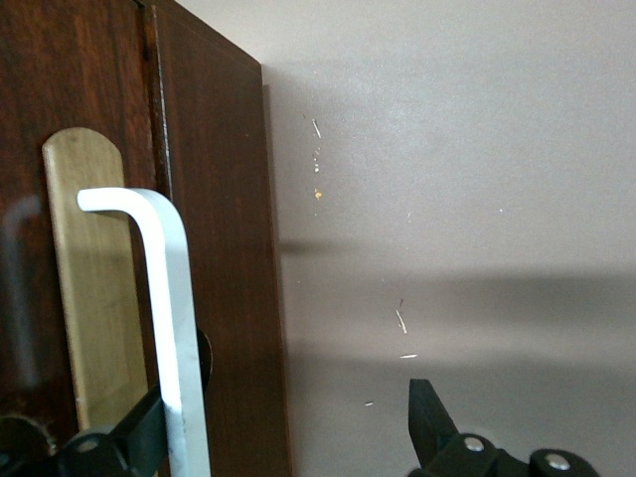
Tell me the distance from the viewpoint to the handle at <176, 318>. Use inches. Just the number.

4.9

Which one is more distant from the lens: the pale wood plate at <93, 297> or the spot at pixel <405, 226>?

spot at pixel <405, 226>

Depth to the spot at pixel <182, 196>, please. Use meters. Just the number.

0.174

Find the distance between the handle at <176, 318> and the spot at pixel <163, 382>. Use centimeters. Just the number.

2.2

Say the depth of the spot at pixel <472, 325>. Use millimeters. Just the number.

245

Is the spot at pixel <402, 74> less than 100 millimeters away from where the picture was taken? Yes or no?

No

